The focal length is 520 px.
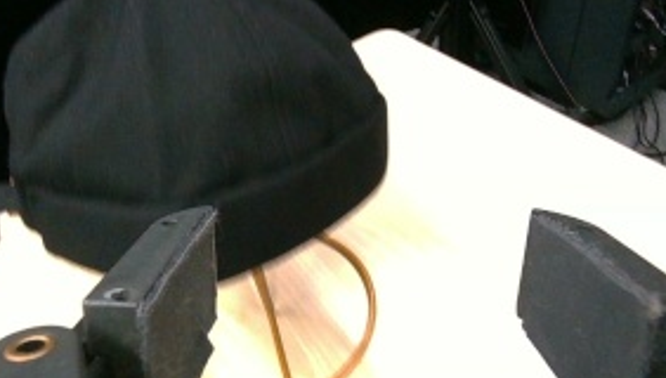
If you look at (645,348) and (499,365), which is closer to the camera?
(645,348)

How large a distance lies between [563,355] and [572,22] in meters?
1.433

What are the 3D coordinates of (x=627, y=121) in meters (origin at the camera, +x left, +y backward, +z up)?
(-0.827, -1.470, 0.189)

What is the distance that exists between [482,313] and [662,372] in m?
0.308

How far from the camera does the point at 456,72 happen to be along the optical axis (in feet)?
1.891

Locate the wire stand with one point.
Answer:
[315,334]

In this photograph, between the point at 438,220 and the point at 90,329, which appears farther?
the point at 438,220

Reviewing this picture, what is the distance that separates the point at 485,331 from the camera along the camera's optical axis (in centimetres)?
35.3

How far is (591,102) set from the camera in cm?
141.5

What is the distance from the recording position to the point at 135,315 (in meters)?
0.065

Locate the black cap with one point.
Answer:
(173, 98)

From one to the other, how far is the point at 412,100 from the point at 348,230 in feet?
0.612

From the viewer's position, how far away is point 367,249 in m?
0.419

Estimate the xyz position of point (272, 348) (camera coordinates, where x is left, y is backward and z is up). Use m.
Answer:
(0.044, -0.365, -0.115)

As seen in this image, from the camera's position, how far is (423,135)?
50.9cm

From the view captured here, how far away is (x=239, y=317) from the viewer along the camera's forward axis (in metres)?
0.388

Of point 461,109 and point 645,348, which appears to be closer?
point 645,348

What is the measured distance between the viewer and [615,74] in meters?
1.323

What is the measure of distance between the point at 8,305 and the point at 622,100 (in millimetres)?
1465
